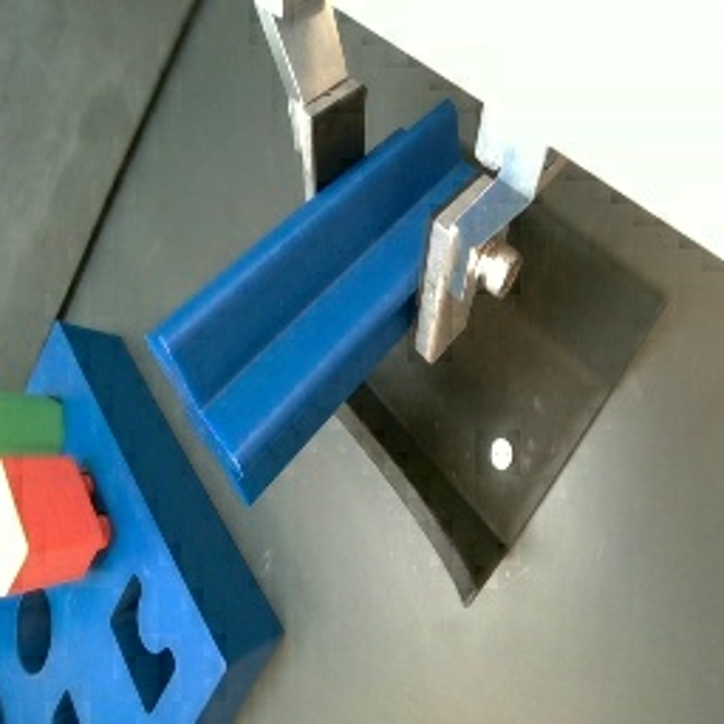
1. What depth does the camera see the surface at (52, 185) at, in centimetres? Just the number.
36.6
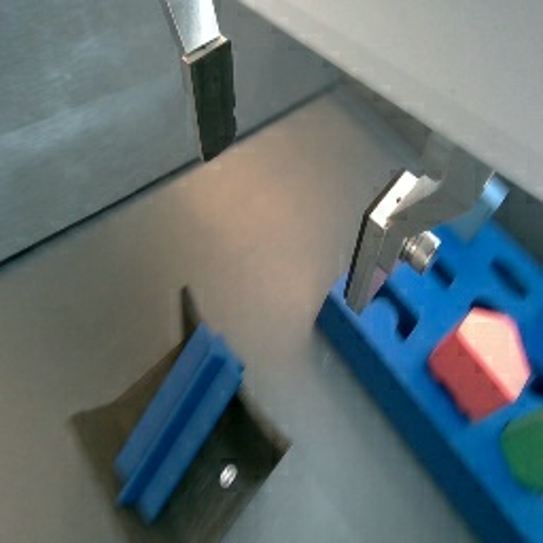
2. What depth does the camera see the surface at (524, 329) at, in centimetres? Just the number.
34.1
